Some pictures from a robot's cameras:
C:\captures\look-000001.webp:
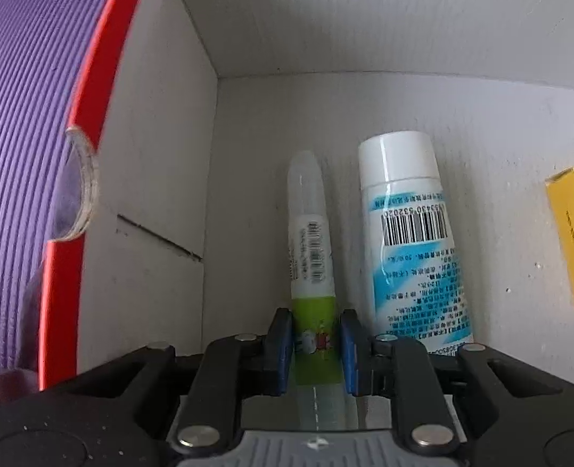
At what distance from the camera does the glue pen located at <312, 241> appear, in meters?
0.164 m
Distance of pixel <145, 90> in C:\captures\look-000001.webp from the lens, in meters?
0.120 m
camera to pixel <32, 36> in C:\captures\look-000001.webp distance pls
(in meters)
0.284 m
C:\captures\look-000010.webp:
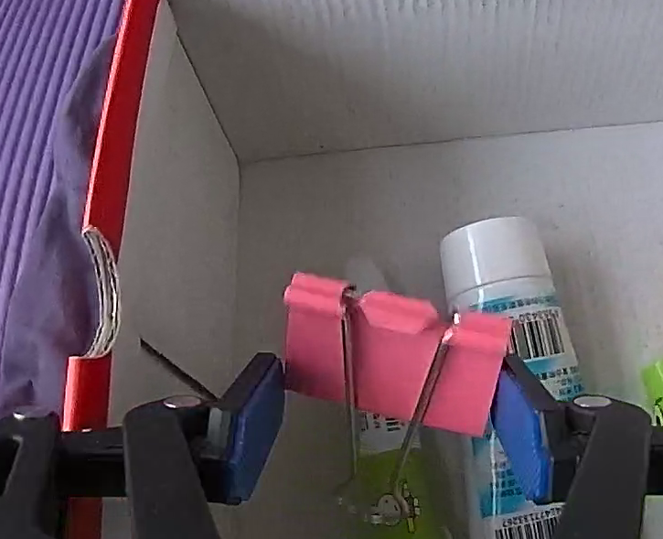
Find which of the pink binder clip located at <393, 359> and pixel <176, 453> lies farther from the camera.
The pink binder clip located at <393, 359>
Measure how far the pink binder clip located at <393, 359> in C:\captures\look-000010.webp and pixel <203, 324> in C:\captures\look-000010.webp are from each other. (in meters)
0.080 m
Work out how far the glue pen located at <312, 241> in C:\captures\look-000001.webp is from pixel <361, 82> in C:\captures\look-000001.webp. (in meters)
0.090 m
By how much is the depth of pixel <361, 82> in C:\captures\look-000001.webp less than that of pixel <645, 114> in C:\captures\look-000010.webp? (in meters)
0.045 m
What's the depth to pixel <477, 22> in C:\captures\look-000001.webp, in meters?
0.146 m
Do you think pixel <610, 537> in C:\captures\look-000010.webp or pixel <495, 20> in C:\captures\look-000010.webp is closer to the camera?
Pixel <610, 537> in C:\captures\look-000010.webp
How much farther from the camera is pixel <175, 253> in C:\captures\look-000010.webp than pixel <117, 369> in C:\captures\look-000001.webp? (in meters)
0.098 m
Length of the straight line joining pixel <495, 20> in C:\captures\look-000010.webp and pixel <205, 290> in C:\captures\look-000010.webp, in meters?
0.122 m
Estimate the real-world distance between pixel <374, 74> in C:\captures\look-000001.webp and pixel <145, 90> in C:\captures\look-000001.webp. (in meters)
0.123 m
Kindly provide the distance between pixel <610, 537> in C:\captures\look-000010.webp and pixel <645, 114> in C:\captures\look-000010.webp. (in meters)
0.215 m
